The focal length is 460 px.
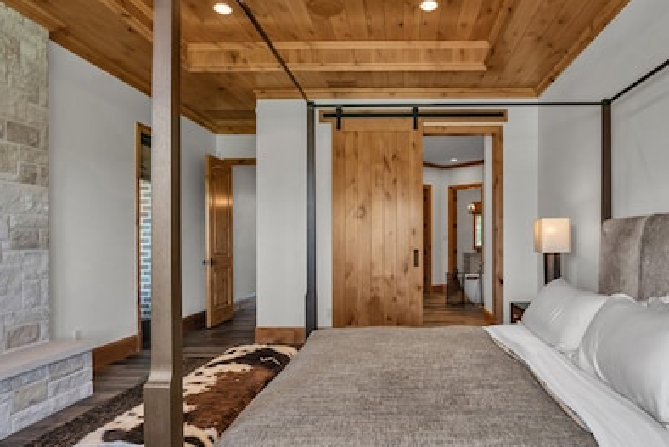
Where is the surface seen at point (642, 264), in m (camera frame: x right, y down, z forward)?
(1.61, 0.21, 2.16)

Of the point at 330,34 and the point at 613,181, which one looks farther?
the point at 330,34

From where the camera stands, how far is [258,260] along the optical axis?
501 centimetres

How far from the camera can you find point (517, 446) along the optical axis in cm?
120

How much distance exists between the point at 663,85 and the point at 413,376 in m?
2.08

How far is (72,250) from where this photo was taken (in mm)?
4109

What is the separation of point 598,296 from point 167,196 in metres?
2.02

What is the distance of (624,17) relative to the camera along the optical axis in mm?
2741

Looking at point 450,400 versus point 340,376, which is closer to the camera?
point 450,400

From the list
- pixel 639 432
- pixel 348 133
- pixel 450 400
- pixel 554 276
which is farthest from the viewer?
pixel 348 133

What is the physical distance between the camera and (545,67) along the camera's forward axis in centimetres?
395

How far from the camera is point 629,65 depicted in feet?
8.83

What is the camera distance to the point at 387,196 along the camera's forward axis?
483cm

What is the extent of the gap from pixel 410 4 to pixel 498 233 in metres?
2.47

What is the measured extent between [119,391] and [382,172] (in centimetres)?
301

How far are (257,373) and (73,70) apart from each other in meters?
3.29

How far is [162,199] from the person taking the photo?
1.32 metres

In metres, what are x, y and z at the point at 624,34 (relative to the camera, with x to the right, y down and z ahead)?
(1.88, -1.22, 2.75)

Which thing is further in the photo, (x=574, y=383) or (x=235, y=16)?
(x=235, y=16)

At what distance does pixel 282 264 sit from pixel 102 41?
2445 millimetres

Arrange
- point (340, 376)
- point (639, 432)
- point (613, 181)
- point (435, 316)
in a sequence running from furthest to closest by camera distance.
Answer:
point (435, 316), point (613, 181), point (340, 376), point (639, 432)

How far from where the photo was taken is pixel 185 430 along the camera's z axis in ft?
5.05

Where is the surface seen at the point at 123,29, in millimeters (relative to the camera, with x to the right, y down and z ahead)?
(-1517, -1423, 3724)
